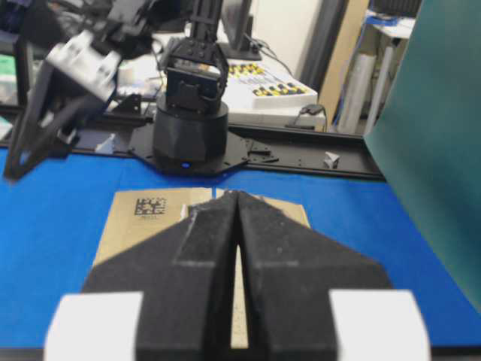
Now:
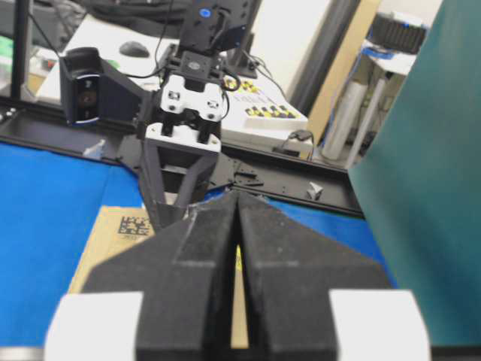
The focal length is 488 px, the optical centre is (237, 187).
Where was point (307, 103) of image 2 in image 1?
[316, 79]
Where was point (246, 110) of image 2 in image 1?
[254, 92]
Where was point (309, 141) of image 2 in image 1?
[321, 114]
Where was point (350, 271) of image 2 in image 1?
on the gripper
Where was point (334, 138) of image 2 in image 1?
[349, 112]
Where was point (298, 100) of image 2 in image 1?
[308, 78]
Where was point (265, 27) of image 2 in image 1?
[265, 10]
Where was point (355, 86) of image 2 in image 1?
[363, 58]
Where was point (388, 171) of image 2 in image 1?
[403, 129]
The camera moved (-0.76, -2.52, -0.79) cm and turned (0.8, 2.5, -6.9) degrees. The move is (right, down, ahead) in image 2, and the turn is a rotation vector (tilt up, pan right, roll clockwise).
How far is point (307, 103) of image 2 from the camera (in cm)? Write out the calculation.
Match in image 1: (316, 79)
Lens distortion: small
Without the rotation = (316, 79) rotated by (-0.8, -2.5, 6.9) degrees = (306, 96)
Parallax in y = 96 − 103 = -7 px, too small to triangulate
Depth ≈ 282.2 cm
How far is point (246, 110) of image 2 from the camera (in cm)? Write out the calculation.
Match in image 1: (254, 92)
Lens distortion: small
Without the rotation = (254, 92) rotated by (-0.8, -2.5, 6.9) degrees = (244, 101)
Parallax in y = 101 − 110 = -9 px, too small to triangulate
Depth ≈ 126.9 cm
